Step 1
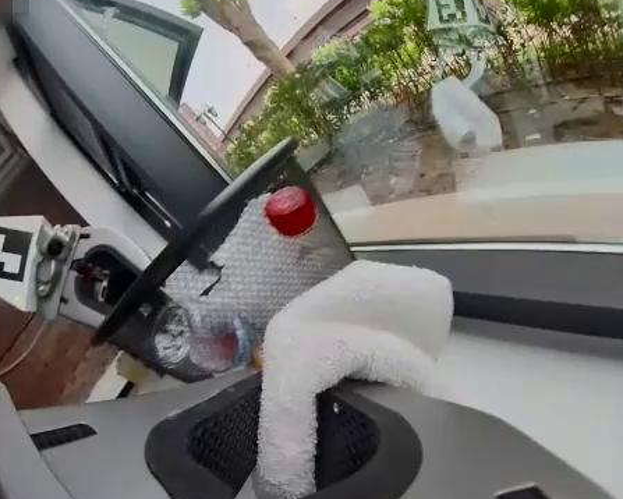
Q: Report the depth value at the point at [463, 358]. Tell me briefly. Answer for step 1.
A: 18.8 centimetres.
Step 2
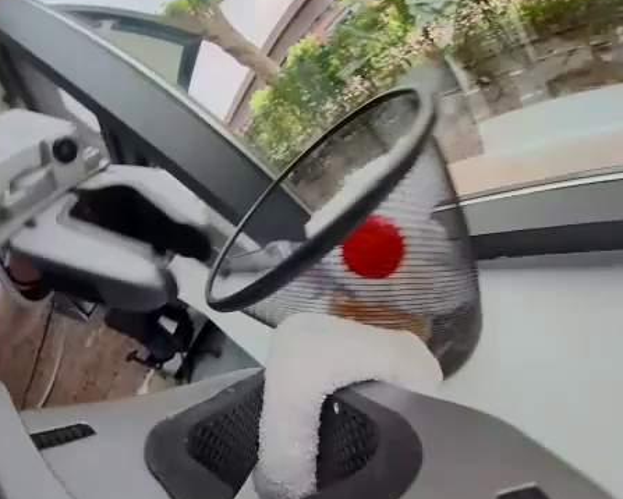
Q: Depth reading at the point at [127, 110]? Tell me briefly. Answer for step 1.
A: 30.0 centimetres.
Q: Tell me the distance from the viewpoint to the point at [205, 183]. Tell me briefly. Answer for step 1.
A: Estimated at 41.8 centimetres.
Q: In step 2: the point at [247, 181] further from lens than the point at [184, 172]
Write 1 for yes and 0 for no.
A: 1
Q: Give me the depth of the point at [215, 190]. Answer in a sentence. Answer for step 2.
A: The camera is 38.6 centimetres from the point at [215, 190].
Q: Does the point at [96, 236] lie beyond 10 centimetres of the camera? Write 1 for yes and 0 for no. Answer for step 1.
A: 1
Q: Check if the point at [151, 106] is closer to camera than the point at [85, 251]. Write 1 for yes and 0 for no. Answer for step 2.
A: 0
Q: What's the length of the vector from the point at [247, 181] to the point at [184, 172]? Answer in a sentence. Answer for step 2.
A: I'd say 13.1 centimetres.
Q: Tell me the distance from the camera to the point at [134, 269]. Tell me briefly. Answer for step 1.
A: Approximately 16.5 centimetres.
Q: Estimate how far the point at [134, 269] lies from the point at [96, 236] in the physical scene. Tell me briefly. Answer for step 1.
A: 5.9 centimetres or so.
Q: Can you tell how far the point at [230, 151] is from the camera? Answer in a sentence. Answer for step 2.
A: The camera is 41.0 centimetres from the point at [230, 151].
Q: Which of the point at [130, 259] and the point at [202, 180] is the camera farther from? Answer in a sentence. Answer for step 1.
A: The farther one is the point at [202, 180].
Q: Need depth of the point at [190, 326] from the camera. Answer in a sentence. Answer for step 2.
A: The depth is 132.7 centimetres.
